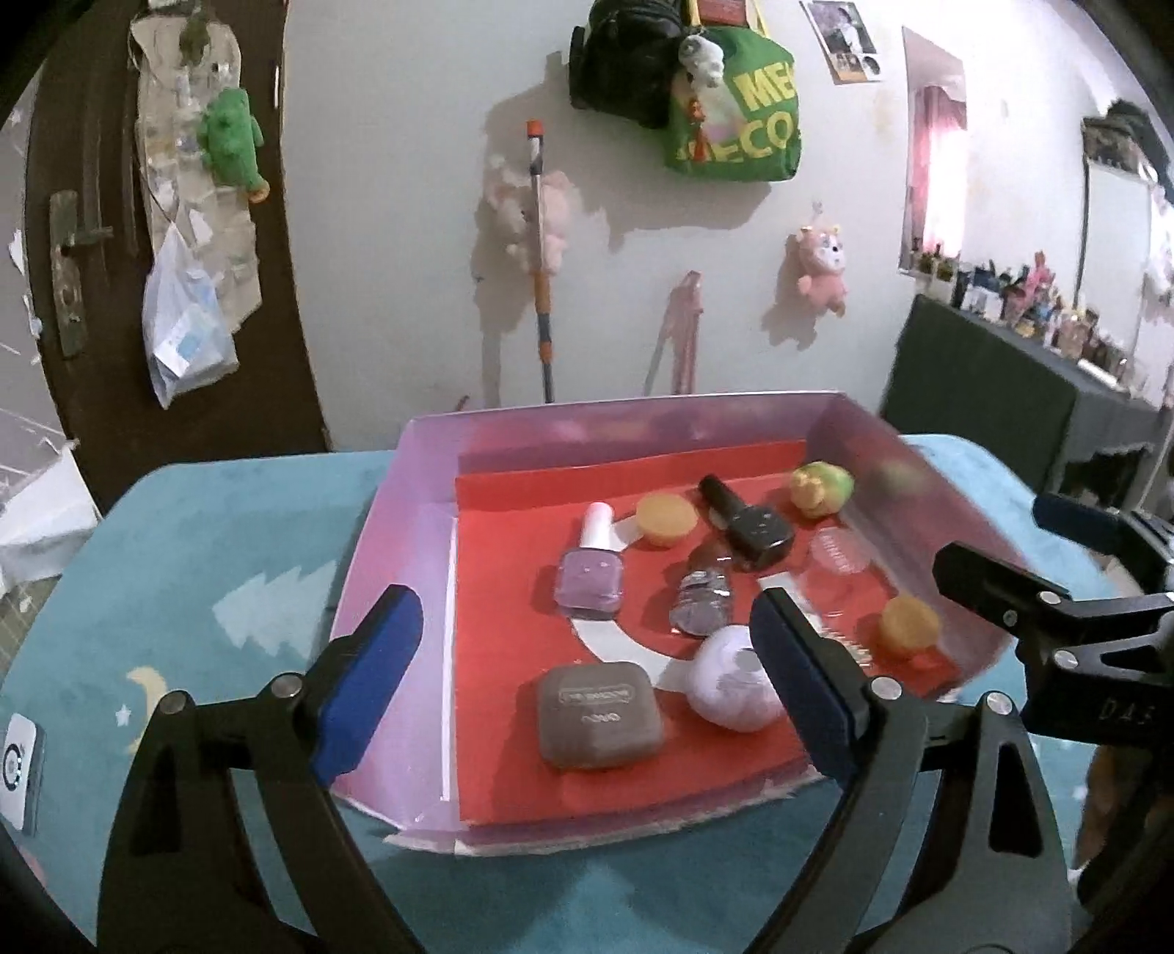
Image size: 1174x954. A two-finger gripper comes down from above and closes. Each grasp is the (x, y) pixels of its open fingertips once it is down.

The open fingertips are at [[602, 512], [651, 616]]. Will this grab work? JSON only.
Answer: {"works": false, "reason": "slips"}

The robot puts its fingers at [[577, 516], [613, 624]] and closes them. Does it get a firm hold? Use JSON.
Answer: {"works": true}

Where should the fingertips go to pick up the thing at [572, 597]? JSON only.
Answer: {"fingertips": [[545, 563], [646, 574]]}

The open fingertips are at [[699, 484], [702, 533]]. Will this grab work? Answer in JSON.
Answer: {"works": false, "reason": "finger_hits_object"}

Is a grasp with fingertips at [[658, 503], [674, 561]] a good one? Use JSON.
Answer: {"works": true}

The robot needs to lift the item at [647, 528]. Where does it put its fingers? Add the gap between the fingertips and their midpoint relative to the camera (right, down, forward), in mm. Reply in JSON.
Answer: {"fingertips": [[621, 515], [710, 539]], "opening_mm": 58, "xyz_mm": [51, 37, 278]}

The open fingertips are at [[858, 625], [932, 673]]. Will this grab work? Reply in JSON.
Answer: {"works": true}

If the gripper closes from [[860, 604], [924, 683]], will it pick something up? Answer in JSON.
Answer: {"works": true}

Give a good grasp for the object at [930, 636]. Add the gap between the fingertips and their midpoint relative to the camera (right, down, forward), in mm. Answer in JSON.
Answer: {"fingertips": [[864, 607], [939, 666]], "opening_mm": 61, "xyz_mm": [176, 92, 192]}

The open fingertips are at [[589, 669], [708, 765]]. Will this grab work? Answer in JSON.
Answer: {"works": false, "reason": "slips"}

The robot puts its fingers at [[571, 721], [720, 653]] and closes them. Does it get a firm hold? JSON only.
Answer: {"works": false, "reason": "finger_hits_object"}

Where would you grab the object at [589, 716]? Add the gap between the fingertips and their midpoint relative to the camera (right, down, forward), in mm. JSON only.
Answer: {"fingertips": [[514, 724], [679, 714]], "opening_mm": 71, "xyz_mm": [6, 107, 170]}

